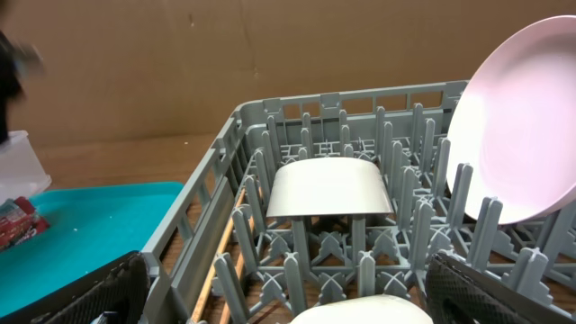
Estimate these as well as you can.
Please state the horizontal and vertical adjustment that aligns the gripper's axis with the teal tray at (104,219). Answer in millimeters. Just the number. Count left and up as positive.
(+266, -183)
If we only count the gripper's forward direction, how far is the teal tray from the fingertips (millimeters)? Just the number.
277
